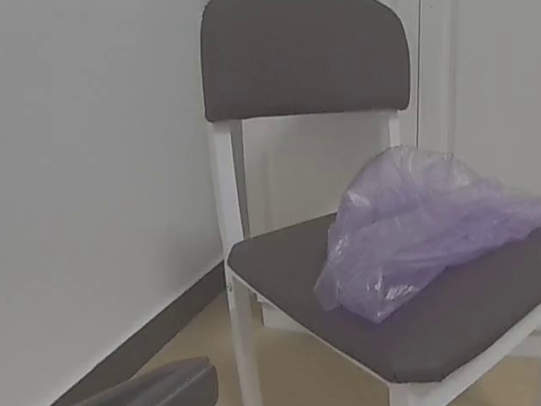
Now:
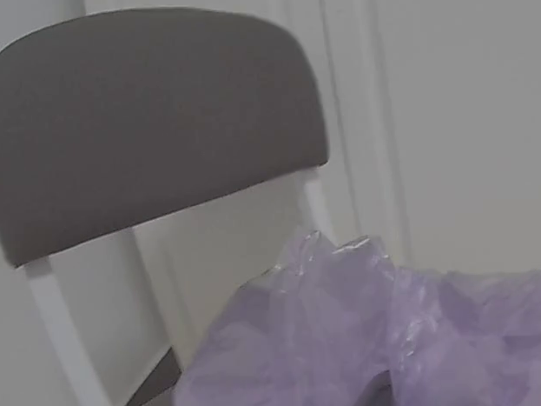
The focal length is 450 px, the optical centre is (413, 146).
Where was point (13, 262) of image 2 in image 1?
[208, 118]
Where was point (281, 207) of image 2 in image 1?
[367, 137]
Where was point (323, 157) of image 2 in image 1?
[405, 103]
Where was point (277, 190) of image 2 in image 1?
[368, 124]
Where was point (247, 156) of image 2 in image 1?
[360, 90]
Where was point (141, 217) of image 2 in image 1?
[294, 110]
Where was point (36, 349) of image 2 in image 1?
[140, 221]
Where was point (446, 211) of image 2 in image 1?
[483, 163]
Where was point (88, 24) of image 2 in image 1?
out of view
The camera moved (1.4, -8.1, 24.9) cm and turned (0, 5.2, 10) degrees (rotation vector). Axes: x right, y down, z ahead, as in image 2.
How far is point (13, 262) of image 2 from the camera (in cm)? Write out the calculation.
Same point in image 1: (208, 118)
Lens distortion: too large to triangulate
Estimated depth ≈ 29.3 cm
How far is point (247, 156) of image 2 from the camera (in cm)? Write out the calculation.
Same point in image 1: (360, 90)
Lens distortion: too large to triangulate
Estimated depth ≈ 47.7 cm
